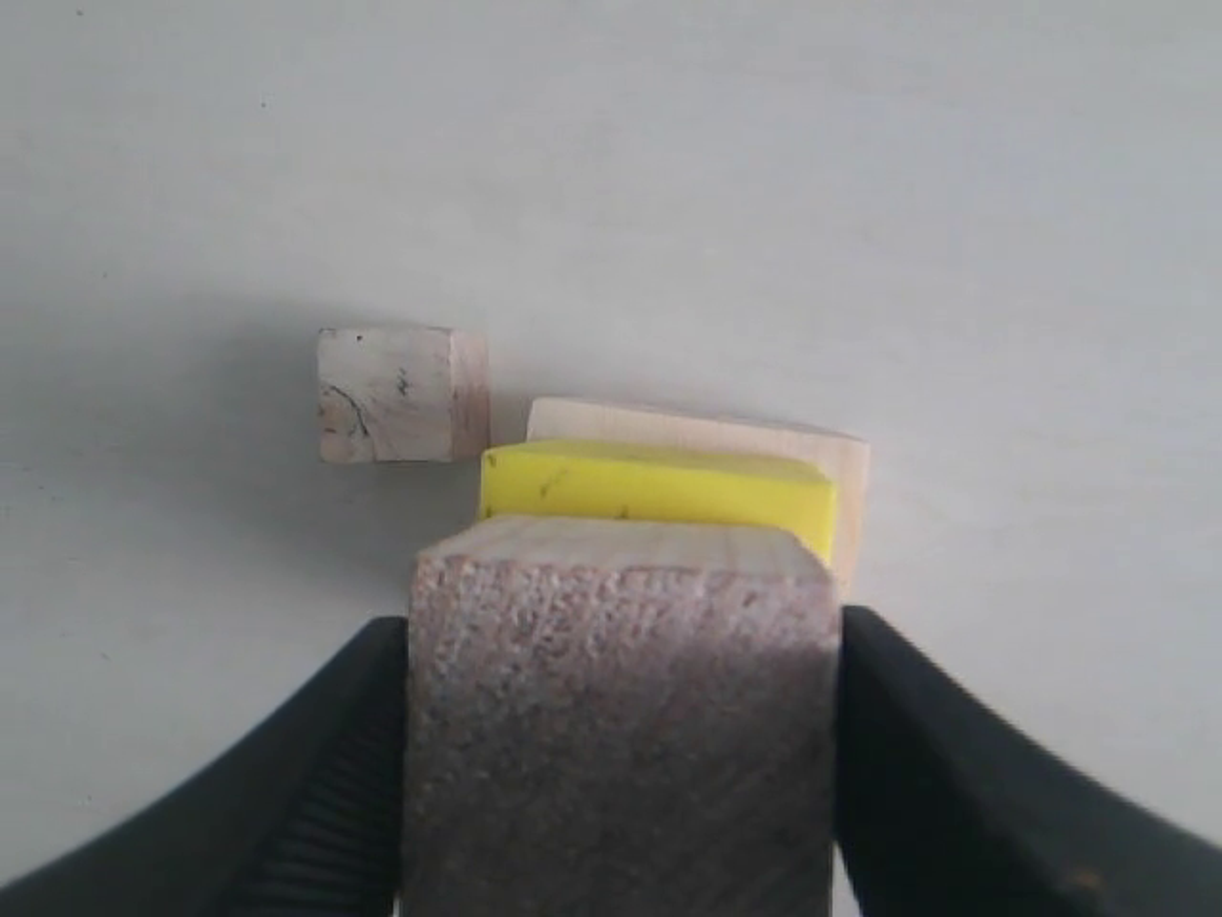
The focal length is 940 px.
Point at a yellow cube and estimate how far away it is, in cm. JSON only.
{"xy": [545, 476], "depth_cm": 16.2}
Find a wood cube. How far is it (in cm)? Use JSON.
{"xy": [621, 682], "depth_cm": 10.2}
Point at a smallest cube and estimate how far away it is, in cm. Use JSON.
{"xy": [401, 390], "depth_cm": 27.4}
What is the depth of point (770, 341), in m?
0.29
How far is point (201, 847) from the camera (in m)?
0.07
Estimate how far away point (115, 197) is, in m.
0.33
